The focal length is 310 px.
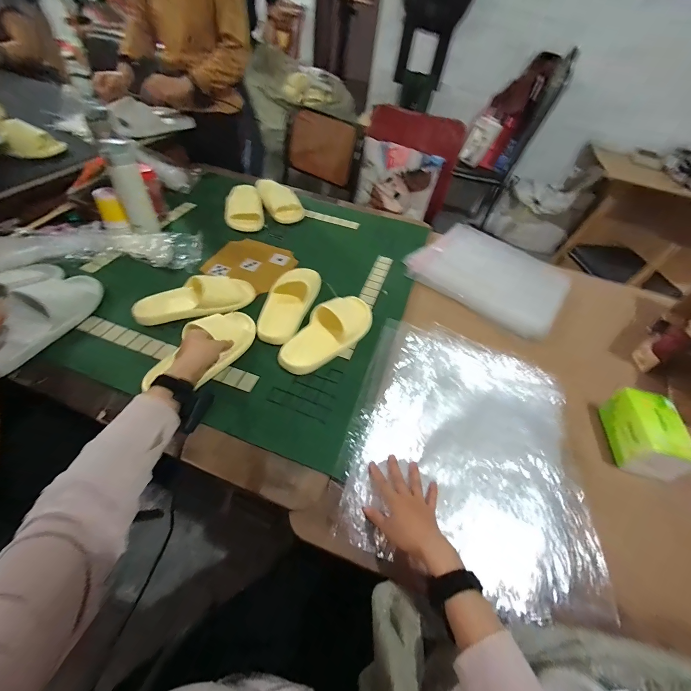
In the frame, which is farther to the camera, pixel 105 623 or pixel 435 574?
pixel 105 623

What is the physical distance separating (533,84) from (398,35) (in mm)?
838

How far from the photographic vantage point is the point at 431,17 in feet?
5.613

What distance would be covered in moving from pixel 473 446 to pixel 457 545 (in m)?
0.163

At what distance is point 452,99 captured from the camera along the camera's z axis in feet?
6.122

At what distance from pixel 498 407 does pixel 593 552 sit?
0.810ft

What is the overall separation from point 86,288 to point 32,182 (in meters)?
0.403

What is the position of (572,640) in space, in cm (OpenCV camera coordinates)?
(29.1, 37.8, 39.8)

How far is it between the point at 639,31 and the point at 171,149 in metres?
2.159

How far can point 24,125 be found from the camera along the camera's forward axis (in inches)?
32.07

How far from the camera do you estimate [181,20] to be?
919mm

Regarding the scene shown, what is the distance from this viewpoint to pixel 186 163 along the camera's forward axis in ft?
3.628

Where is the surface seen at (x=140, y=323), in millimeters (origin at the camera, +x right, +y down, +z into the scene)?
(-438, -48, 665)

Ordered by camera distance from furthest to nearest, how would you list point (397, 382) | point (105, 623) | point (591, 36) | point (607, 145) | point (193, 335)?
1. point (607, 145)
2. point (591, 36)
3. point (105, 623)
4. point (397, 382)
5. point (193, 335)

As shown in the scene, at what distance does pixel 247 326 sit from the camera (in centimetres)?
66.3

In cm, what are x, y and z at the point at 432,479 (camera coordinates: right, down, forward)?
(14.7, 22.6, 52.5)

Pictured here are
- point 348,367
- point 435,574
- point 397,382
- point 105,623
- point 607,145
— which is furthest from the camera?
point 607,145

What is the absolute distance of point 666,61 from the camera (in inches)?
57.82

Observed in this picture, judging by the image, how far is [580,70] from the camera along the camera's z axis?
1623mm

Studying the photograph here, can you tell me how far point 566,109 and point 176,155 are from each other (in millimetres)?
2060

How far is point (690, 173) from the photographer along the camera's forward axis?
1.516 meters

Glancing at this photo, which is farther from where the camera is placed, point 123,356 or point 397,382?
point 123,356

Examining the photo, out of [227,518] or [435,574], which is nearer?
[435,574]
